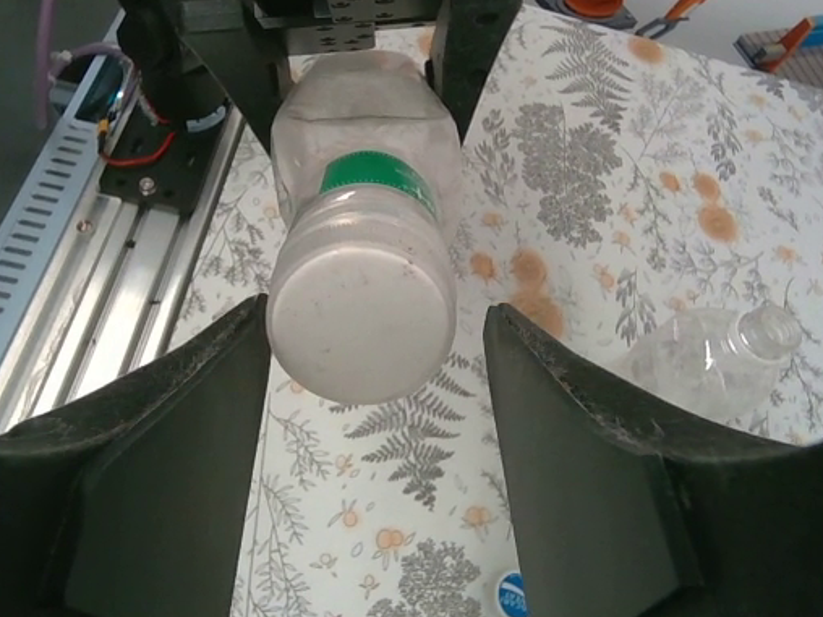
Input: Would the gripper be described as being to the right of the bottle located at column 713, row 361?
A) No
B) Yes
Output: A
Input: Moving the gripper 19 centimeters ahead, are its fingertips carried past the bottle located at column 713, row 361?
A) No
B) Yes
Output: B
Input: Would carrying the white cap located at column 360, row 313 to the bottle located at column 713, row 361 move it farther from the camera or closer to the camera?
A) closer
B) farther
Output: B
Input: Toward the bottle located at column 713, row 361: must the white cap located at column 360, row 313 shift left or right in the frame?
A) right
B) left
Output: A
